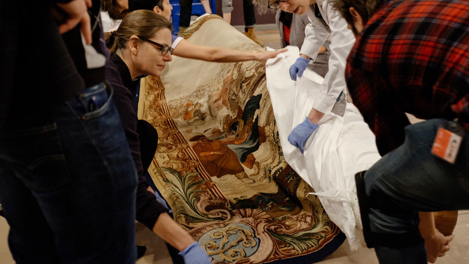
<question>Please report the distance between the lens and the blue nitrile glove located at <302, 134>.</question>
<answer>8.2 ft.</answer>
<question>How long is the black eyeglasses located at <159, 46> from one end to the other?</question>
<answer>0.5 ft.</answer>
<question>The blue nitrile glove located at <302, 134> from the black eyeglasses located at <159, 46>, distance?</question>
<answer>2.1 ft.</answer>
